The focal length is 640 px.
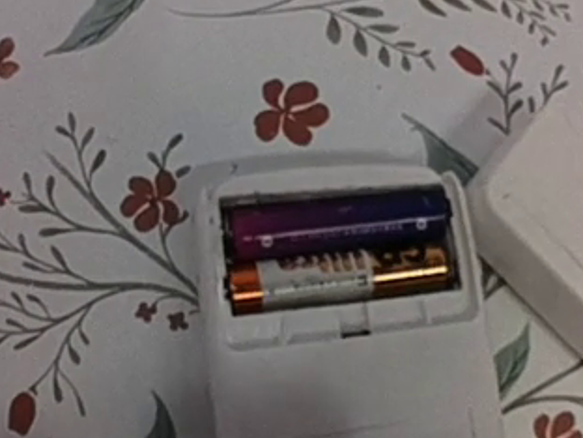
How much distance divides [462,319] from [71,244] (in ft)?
0.258

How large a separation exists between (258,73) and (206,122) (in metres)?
0.017

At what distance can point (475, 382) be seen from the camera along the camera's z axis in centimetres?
11.5

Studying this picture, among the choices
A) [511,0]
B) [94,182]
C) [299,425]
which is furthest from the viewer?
[511,0]

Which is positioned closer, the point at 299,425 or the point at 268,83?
the point at 299,425

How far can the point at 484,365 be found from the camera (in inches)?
4.59

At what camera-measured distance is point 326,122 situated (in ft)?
0.459

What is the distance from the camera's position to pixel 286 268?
117mm

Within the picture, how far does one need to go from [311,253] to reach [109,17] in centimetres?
7.2

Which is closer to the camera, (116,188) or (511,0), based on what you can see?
(116,188)

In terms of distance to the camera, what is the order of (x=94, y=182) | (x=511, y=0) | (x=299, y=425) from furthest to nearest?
1. (x=511, y=0)
2. (x=94, y=182)
3. (x=299, y=425)

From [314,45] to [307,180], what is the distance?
0.118ft

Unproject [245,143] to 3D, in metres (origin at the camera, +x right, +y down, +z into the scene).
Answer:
(-0.010, -0.016, 0.135)

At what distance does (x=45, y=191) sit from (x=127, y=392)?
1.73 inches

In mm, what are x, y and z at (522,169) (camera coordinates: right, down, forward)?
(46, -10, 122)

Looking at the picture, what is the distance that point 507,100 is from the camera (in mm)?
150

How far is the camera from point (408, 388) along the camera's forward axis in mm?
113

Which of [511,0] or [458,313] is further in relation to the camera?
[511,0]

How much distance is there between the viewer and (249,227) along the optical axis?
4.63 inches

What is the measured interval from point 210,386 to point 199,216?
0.109 feet

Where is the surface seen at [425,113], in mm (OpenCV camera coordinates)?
(31, -25, 145)

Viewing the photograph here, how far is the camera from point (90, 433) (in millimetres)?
115

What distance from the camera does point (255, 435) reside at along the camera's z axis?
0.106 m
